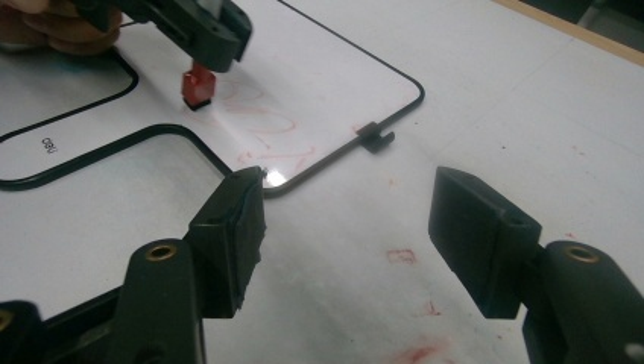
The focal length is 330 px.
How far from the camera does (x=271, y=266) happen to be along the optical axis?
0.491 ft

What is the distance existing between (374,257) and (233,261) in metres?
0.098

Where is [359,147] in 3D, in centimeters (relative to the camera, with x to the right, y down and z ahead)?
(2.3, -2.1, 20.4)

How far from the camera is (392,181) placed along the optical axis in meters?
0.191

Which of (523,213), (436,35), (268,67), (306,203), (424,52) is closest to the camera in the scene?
(523,213)

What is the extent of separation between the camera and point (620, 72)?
30.9 cm

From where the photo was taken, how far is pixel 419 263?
160mm

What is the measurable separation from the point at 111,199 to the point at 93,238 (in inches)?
0.86

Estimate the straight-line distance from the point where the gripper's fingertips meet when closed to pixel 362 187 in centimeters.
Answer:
7.4

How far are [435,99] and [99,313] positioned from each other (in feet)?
0.788

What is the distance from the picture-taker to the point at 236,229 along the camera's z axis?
0.074 meters

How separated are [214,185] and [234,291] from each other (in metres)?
0.107

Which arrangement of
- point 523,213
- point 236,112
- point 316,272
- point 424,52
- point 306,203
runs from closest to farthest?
point 523,213
point 316,272
point 306,203
point 236,112
point 424,52

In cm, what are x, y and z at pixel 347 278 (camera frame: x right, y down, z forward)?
(1.2, 4.4, 15.1)

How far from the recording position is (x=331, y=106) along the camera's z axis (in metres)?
0.221

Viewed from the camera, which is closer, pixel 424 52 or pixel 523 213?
pixel 523 213

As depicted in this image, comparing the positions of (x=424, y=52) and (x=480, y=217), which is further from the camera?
(x=424, y=52)

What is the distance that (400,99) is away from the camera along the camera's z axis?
0.776ft

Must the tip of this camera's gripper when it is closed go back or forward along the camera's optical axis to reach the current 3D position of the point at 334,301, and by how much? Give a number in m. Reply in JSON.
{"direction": "forward", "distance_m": 0.031}

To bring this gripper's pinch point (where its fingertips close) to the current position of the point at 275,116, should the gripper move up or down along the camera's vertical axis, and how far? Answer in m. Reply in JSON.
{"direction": "up", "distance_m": 0.048}

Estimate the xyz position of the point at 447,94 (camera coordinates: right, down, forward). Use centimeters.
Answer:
(9.7, -6.7, 25.3)

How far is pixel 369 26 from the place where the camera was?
31.0cm

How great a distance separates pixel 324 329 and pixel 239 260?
7.6 centimetres

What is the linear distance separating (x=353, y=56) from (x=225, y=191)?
21.4 centimetres

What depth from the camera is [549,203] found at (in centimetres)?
19.4

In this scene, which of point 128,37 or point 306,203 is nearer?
point 306,203

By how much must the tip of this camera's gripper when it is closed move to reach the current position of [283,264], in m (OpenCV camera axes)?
(-0.026, 0.031, 0.039)
